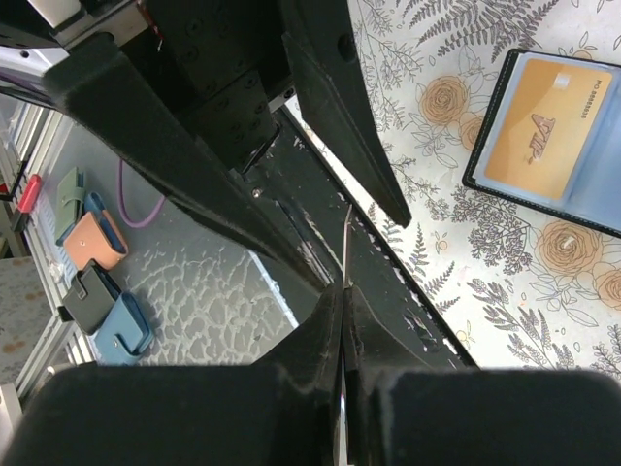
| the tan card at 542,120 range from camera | 27.1 centimeters. |
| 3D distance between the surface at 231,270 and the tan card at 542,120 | 34.4 centimeters. |
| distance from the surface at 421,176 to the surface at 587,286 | 14.7 centimeters. |
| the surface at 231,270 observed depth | 48.2 centimeters. |
